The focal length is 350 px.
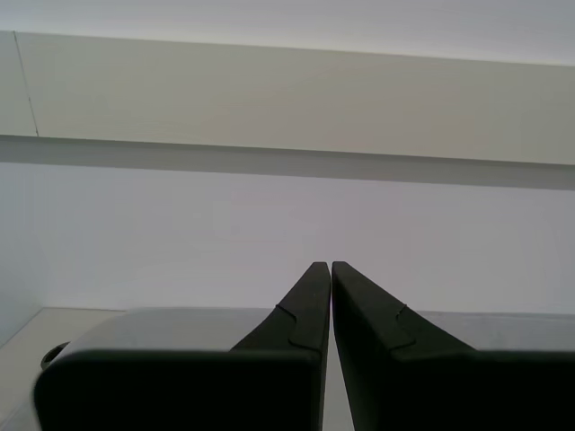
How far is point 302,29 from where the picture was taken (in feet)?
1.364

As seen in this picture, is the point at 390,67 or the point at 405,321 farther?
the point at 390,67

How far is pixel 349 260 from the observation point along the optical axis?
0.557m

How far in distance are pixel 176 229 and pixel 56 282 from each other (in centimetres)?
23.0

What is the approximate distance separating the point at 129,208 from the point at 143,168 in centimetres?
6.8

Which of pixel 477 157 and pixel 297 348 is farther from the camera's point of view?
pixel 477 157

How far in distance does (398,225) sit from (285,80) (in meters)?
0.268

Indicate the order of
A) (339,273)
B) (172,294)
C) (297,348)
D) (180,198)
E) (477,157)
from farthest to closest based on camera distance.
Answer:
(172,294), (180,198), (477,157), (339,273), (297,348)

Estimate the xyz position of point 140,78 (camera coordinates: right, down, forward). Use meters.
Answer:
(-0.179, -0.164, 0.413)

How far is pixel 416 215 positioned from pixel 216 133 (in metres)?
0.308

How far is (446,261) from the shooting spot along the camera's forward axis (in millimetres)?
556

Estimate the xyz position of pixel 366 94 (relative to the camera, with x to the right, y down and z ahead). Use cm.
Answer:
(8.6, -14.7, 41.9)

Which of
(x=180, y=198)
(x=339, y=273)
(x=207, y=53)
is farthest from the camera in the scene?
(x=180, y=198)

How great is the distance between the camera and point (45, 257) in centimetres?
55.3

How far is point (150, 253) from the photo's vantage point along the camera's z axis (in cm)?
55.2

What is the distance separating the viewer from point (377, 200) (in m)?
0.516

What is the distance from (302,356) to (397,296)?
0.586 m

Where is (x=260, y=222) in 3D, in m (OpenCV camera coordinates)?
(-0.049, 0.006, 0.530)

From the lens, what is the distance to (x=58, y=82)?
41.6 cm

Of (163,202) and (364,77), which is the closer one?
(364,77)

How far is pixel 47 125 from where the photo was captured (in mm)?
436

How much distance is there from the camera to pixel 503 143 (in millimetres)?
442

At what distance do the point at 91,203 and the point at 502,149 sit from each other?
0.571 m
